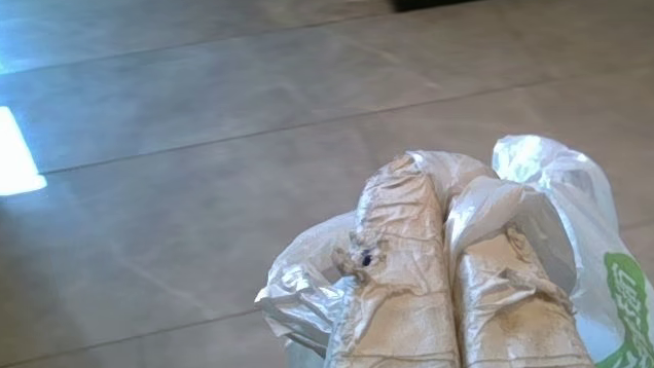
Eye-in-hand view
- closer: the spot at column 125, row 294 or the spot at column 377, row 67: spot at column 125, row 294
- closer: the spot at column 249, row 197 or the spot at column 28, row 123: spot at column 249, row 197
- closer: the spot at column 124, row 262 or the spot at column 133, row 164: spot at column 124, row 262
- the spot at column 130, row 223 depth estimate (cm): 113.2
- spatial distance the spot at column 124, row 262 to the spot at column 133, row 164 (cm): 23.9
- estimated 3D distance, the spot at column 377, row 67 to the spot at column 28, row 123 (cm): 70.9
